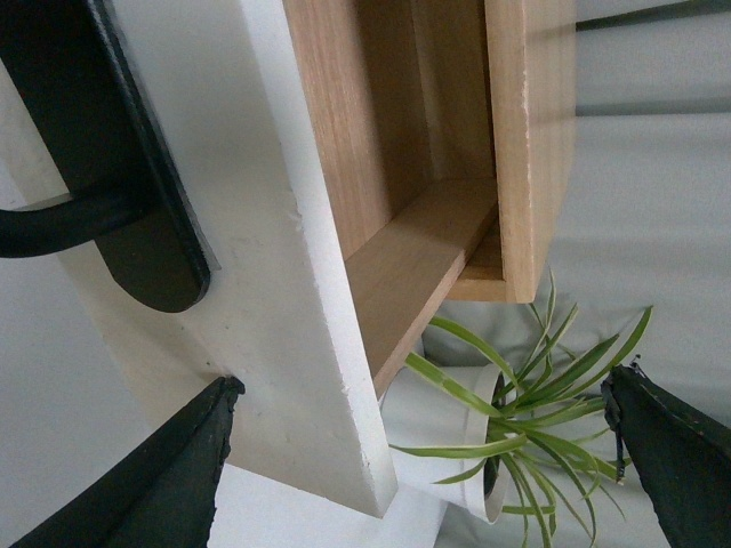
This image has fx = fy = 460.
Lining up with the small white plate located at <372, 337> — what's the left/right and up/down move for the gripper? no small white plate visible
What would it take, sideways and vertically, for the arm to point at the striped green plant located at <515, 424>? 14.7 cm to the right / 29.8 cm down
